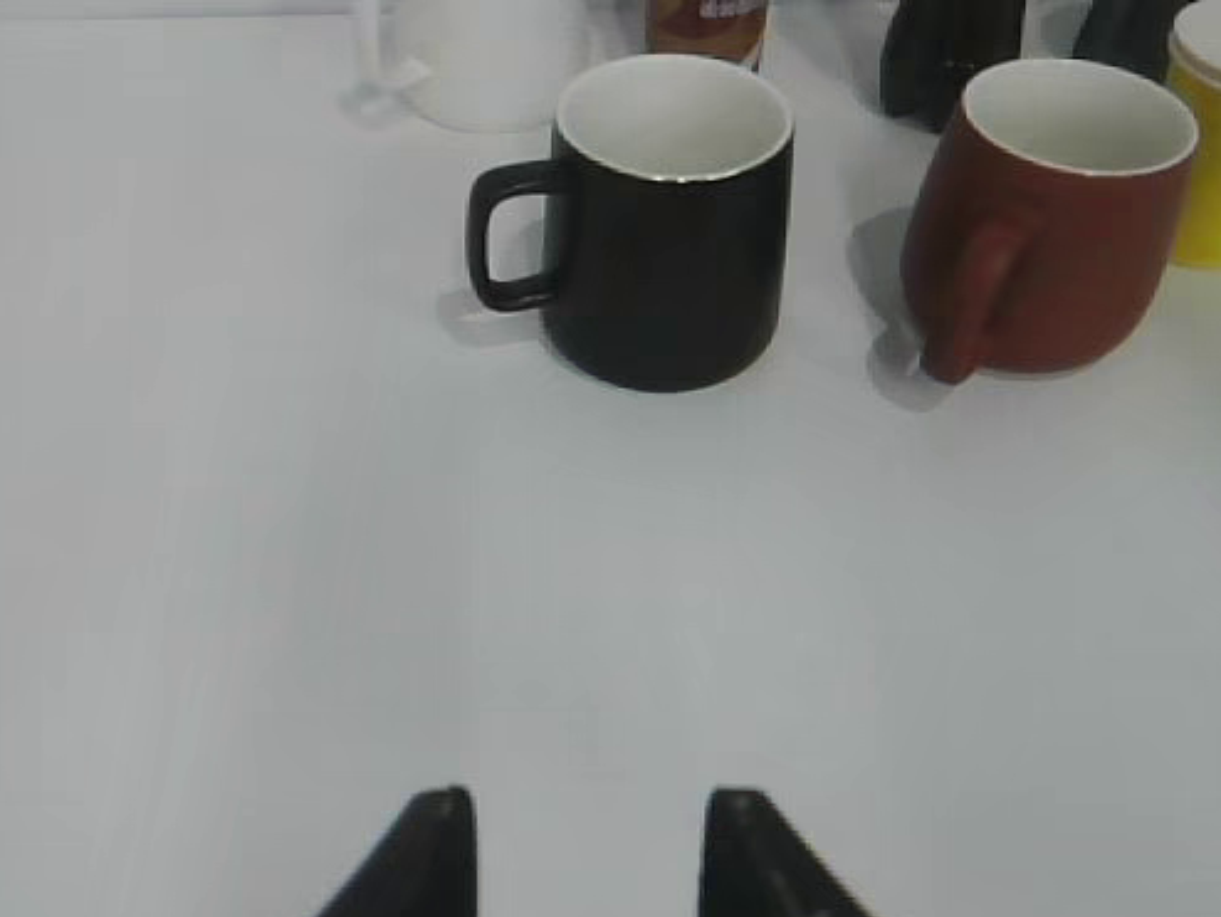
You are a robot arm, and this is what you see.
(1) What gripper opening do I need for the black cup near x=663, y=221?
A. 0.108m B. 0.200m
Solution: A. 0.108m
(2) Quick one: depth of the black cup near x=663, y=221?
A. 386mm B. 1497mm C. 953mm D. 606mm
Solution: A. 386mm
